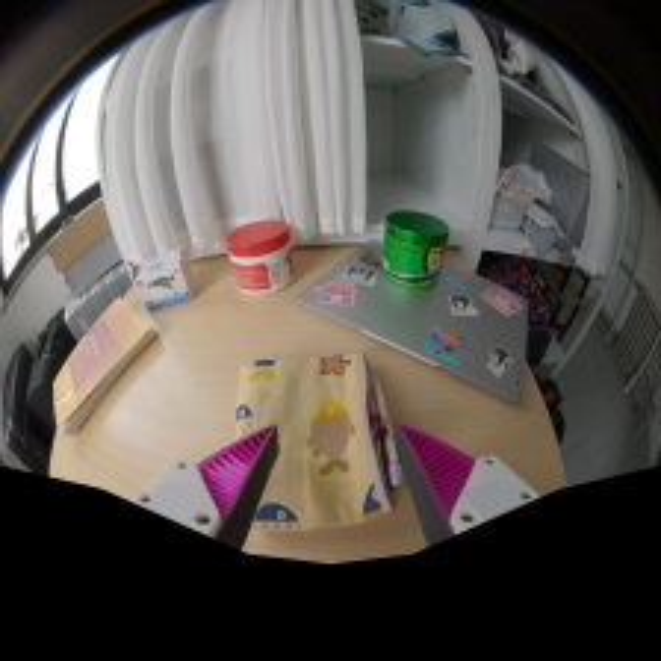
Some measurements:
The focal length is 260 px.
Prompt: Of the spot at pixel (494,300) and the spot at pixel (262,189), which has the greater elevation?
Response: spot at pixel (262,189)

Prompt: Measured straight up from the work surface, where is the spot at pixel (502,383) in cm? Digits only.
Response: 1.6

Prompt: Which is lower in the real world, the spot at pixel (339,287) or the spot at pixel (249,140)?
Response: spot at pixel (339,287)

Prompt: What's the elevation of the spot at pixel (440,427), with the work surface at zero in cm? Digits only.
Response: 0.0

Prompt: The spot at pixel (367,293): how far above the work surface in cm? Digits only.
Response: 1.7

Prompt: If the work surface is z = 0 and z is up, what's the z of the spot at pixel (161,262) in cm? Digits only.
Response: 7.7

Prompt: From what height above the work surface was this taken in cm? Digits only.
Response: 22.8

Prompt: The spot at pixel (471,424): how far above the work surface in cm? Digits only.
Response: 0.0

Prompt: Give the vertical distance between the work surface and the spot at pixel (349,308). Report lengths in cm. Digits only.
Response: 1.5

